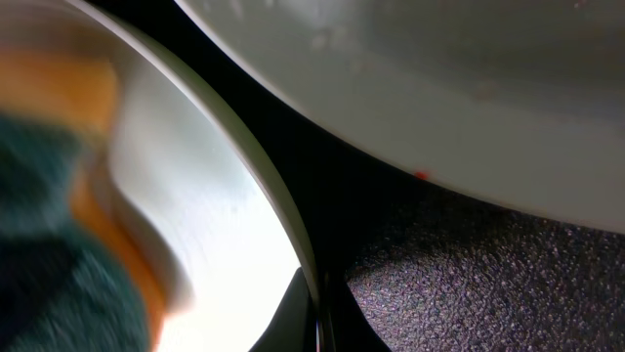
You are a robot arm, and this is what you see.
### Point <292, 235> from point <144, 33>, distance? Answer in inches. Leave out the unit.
2.7

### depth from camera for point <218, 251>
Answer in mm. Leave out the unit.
104

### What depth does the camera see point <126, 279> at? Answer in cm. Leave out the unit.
12.0

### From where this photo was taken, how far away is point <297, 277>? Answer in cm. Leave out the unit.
8.3

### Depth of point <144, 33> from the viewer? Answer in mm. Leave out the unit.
86

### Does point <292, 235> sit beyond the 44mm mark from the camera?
yes

